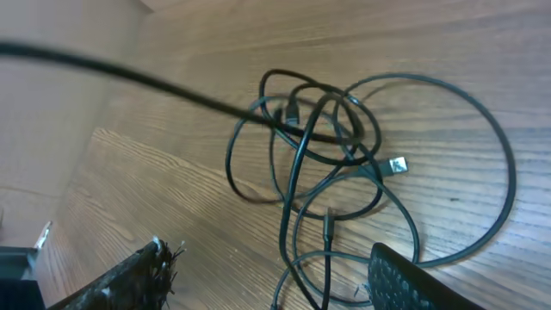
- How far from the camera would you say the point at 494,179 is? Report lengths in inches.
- Close to 8.3 inches.
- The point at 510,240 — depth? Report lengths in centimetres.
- Its depth is about 19.6 centimetres.
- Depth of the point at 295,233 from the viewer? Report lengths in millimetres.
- The depth is 301 millimetres.
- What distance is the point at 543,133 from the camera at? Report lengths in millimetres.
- I'd say 204 millimetres.
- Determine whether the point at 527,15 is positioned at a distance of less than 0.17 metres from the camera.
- no
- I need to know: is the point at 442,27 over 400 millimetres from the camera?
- no
